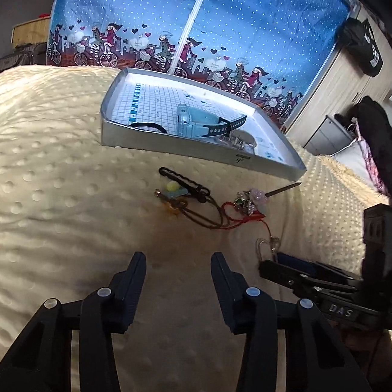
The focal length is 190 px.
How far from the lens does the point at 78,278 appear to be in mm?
90

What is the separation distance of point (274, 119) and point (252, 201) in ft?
3.440

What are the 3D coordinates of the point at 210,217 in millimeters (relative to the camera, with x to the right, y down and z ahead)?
(15, 22, 190)

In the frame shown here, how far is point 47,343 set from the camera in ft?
0.100

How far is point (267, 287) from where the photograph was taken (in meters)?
0.160

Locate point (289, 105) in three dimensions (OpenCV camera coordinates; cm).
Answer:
(59.8, -57.2, 96.0)

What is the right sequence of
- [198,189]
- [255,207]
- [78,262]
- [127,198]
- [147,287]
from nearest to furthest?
[78,262]
[147,287]
[127,198]
[198,189]
[255,207]

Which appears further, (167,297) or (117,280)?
(167,297)

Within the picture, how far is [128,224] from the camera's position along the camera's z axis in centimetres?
13.7

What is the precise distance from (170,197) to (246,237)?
0.314 ft

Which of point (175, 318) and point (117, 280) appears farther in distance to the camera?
point (175, 318)

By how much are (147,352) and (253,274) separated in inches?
4.84

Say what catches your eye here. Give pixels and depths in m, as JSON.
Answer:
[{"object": "bed", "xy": [30, 211], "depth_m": 0.096}]

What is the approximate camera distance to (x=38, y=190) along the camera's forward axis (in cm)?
10.8

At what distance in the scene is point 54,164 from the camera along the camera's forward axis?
0.130 meters

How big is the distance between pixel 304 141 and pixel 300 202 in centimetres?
116.8

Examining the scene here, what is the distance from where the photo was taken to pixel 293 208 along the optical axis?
0.274 m

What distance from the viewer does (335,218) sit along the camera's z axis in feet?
1.038
